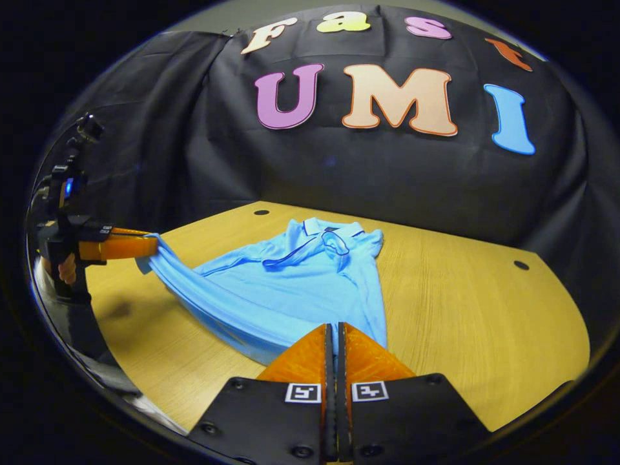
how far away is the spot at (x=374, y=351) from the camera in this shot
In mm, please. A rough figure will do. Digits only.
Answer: 94
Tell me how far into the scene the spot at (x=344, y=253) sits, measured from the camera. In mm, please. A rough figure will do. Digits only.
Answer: 378
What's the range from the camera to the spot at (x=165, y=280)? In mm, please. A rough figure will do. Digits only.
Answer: 213
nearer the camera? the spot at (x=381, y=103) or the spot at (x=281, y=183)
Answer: spot at (x=381, y=103)
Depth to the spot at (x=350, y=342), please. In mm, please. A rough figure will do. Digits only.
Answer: 108
